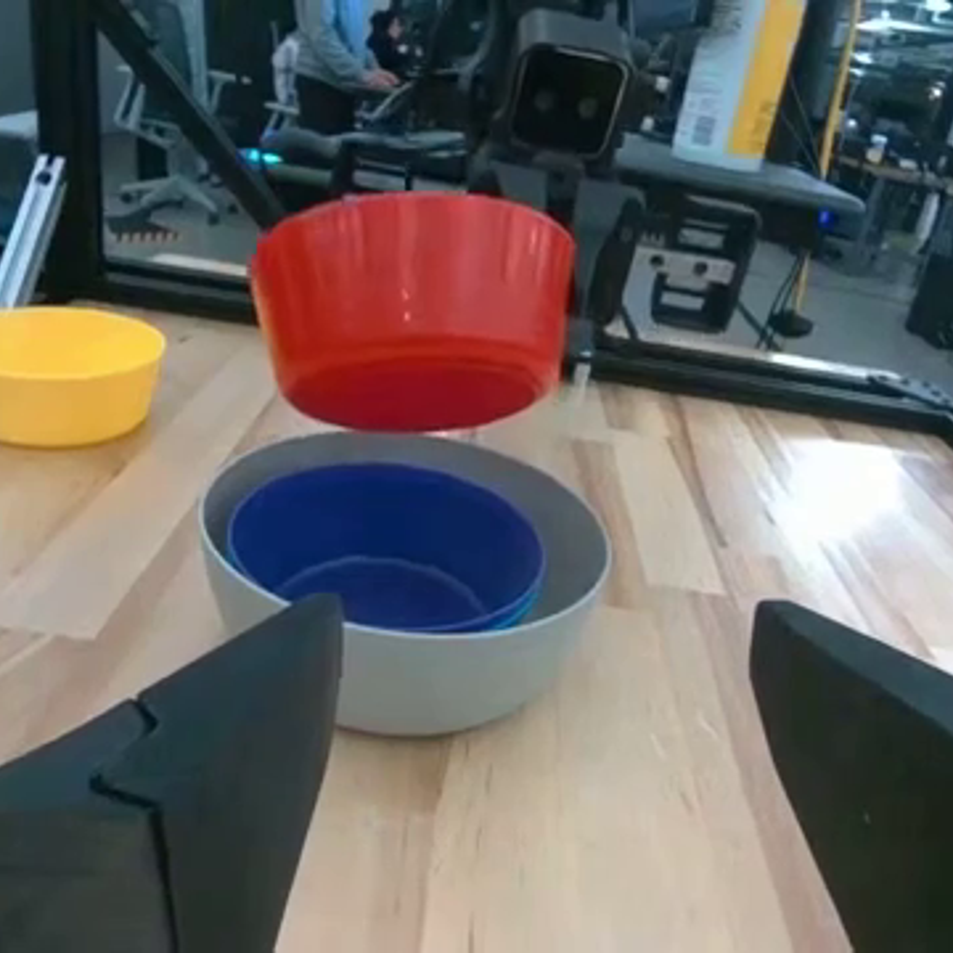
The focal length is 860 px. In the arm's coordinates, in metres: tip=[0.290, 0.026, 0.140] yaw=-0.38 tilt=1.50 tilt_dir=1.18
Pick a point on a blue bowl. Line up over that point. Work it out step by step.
Blue bowl: pixel (385, 551)
Spot straight below the gripper: below the image
Offset right in the image ~ -0.034 m
Offset up in the image ~ 0.244 m
Image right, in the arm's axes = (cos(yaw), sin(yaw)) = (cos(-0.38), sin(-0.38)) = (0.929, -0.371)
Image up, in the arm's axes = (-sin(yaw), cos(yaw)) = (0.371, 0.929)
Move = offset right * image right + offset up * image up = -0.034 * (0.929, -0.371) + 0.244 * (0.371, 0.929) = (0.059, 0.239) m
Goal = tip + move = (0.290, 0.026) + (0.059, 0.239) = (0.349, 0.265) m
Distance to move = sqrt(0.059**2 + 0.239**2) = 0.246 m
Lined up before the move (within 0.02 m)? 0.246 >= 0.02, so no
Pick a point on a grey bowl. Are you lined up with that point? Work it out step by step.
Grey bowl: pixel (411, 660)
Spot straight below the gripper: below the image
Offset right in the image ~ -0.017 m
Offset up in the image ~ 0.136 m
Image right, in the arm's axes = (cos(yaw), sin(yaw)) = (cos(-0.38), sin(-0.38)) = (0.929, -0.371)
Image up, in the arm's axes = (-sin(yaw), cos(yaw)) = (0.371, 0.929)
Move = offset right * image right + offset up * image up = -0.017 * (0.929, -0.371) + 0.136 * (0.371, 0.929) = (0.035, 0.133) m
Goal = tip + move = (0.290, 0.026) + (0.035, 0.133) = (0.325, 0.159) m
Distance to move = sqrt(0.035**2 + 0.133**2) = 0.138 m
Lined up (within 0.02 m)? 0.138 >= 0.02, so no
